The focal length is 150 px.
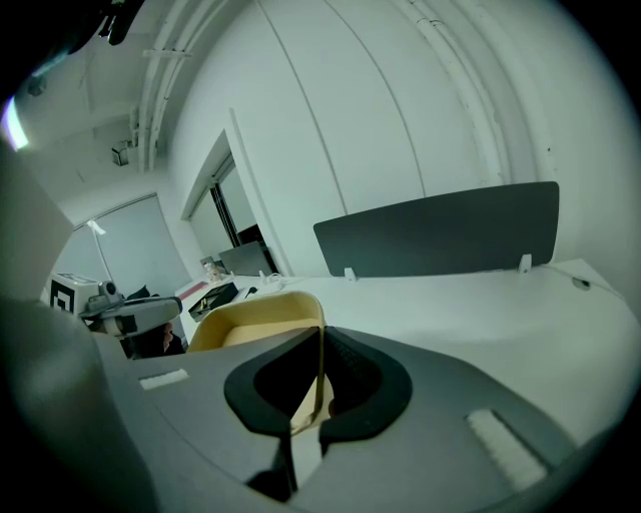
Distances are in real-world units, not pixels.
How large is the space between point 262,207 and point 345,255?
56.8 cm

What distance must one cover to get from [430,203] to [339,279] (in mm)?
440

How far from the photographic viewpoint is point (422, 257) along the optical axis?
1.356ft

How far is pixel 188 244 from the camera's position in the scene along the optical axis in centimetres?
202.4

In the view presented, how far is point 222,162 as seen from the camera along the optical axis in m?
1.09

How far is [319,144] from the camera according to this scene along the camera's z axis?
0.53m

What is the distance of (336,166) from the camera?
542 millimetres

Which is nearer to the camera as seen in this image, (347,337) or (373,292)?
(347,337)

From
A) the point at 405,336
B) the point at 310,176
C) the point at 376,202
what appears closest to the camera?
the point at 405,336

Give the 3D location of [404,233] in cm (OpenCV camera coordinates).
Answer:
(24.3, -5.9, 41.2)

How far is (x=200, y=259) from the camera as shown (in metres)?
2.16

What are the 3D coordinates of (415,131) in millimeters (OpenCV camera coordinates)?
(299, -391, 358)

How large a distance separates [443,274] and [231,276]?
5.035ft

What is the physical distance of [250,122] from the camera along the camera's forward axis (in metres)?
0.62

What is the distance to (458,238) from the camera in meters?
0.33

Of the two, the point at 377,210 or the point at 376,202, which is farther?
the point at 376,202

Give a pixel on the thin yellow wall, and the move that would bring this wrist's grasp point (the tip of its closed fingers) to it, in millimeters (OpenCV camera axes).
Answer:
(249,322), offset (-86, 35, 68)

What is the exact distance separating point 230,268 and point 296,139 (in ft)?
3.87
